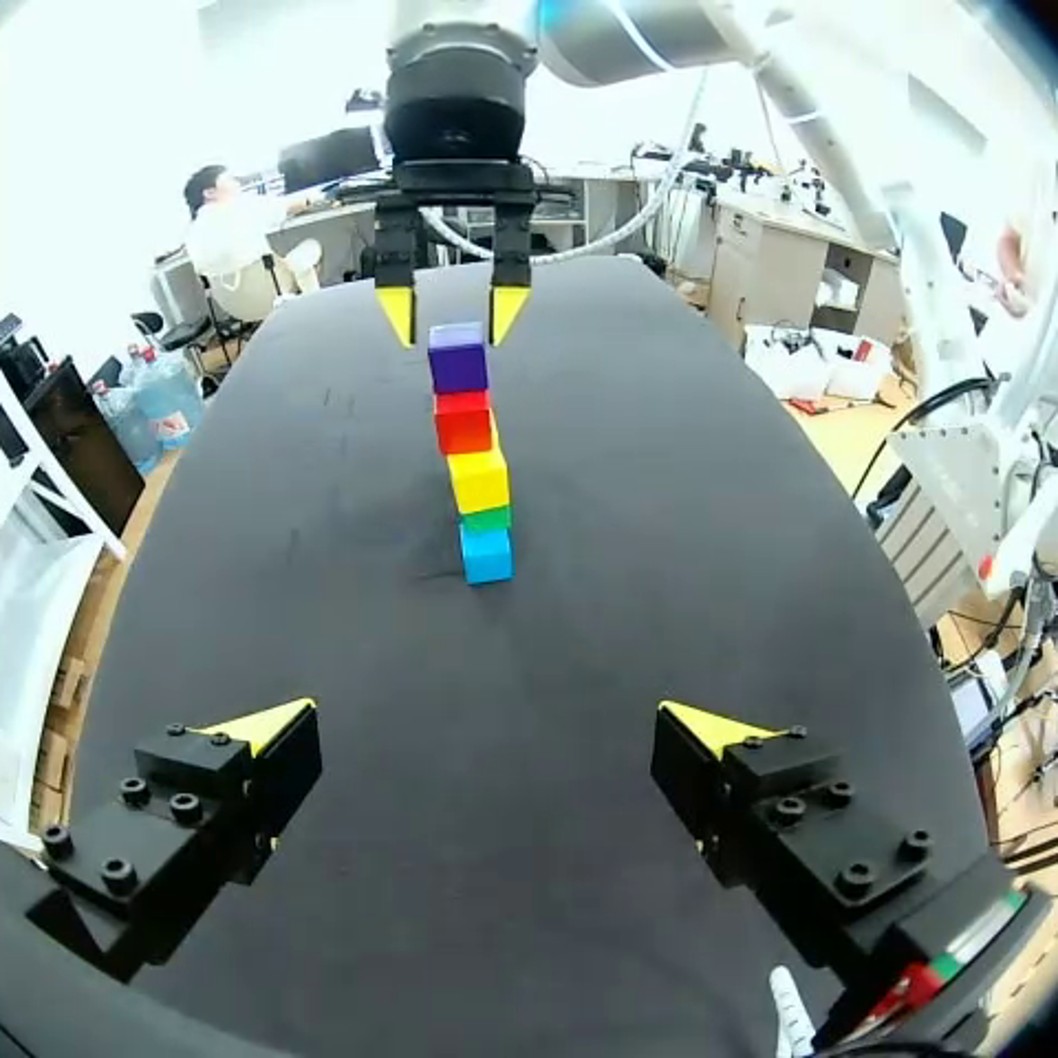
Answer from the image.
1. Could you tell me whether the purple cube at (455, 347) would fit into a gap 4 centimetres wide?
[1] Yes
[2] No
[1] Yes
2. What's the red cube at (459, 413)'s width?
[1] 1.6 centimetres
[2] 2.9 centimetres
[2] 2.9 centimetres
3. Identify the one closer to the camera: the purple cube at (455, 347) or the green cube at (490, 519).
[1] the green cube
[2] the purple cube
[2] the purple cube
